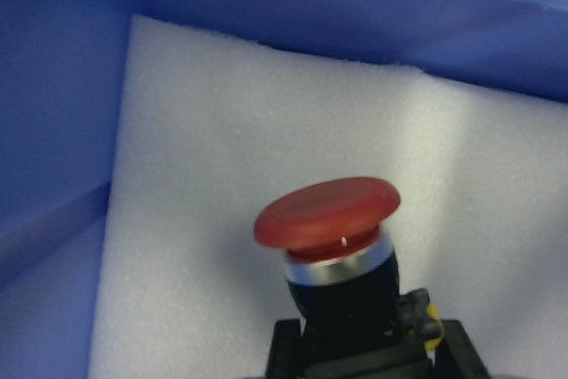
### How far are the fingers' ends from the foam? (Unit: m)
Around 0.07 m

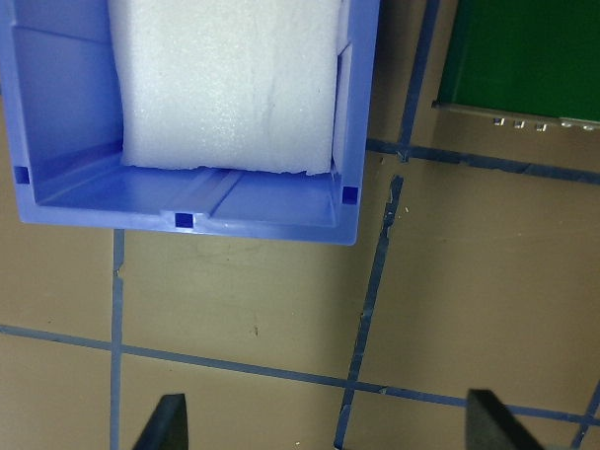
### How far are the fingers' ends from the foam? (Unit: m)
Around 0.26 m

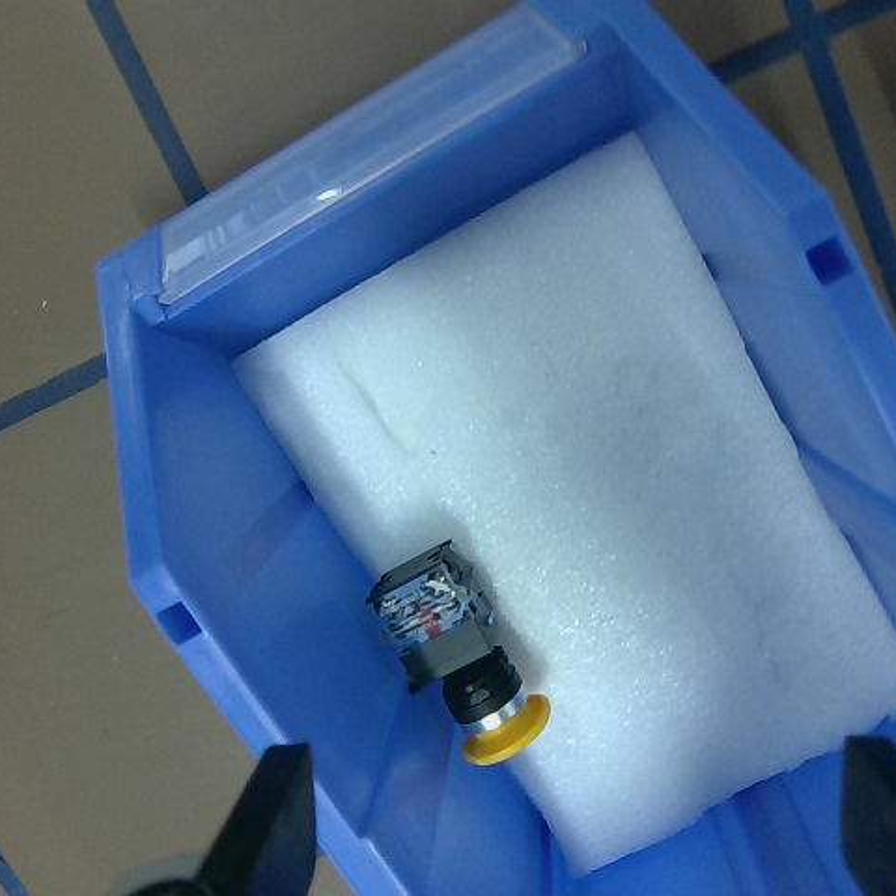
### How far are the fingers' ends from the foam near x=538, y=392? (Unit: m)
Around 0.18 m

